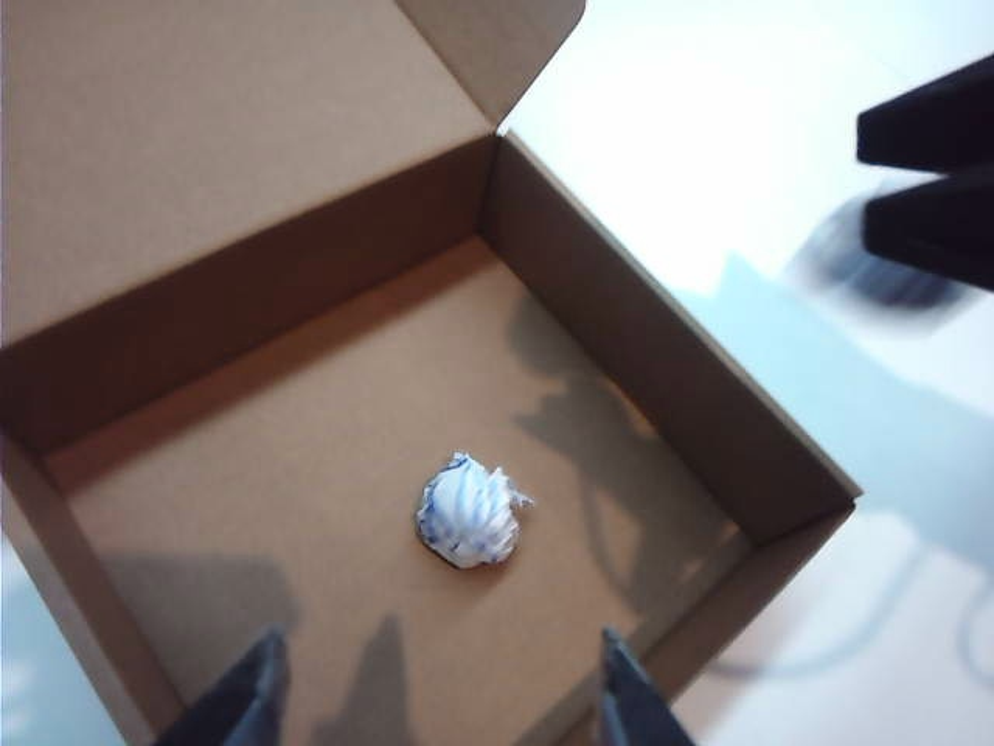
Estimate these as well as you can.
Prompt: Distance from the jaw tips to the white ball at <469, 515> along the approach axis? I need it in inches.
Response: 4.7

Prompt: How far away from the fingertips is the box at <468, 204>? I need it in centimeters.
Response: 23.5

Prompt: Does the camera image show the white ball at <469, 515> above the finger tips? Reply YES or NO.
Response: YES

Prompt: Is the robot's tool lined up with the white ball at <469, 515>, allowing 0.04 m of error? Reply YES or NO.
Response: NO

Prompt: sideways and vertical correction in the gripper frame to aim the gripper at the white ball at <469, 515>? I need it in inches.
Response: left by 0.2 / down by 3.0

